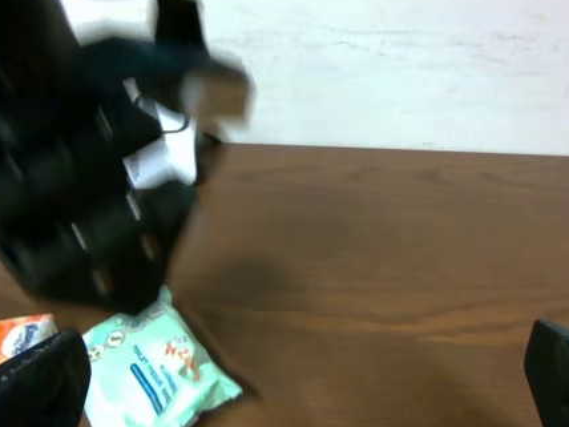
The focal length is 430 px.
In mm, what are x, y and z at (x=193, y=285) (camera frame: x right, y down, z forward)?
(-76, 60, 368)

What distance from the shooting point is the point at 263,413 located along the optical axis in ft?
0.865

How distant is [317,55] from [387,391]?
41.7 centimetres

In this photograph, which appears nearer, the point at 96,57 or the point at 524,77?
the point at 96,57

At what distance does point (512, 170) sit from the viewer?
525 millimetres

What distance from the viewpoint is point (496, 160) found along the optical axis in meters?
0.552

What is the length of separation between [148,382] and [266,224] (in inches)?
8.51

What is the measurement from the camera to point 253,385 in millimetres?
282

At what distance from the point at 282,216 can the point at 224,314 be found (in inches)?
5.83

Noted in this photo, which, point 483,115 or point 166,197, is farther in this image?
point 483,115

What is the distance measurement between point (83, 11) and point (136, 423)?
53.8cm

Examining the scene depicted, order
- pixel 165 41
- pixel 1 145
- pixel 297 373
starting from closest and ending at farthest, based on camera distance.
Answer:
pixel 1 145 → pixel 165 41 → pixel 297 373

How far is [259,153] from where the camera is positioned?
0.594 m

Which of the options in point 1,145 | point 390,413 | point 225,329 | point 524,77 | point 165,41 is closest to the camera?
point 1,145

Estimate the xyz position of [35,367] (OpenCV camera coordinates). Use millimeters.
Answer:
(-45, 28, 79)

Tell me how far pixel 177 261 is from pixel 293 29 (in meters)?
0.324

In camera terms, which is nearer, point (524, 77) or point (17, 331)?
point (17, 331)

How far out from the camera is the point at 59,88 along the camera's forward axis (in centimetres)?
14.3

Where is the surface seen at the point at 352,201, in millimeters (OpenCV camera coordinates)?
(76, -13, 475)

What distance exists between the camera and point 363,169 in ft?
1.781

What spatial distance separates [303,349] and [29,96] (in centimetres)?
23.2

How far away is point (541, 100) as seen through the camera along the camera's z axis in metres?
0.522

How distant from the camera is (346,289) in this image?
0.355 meters
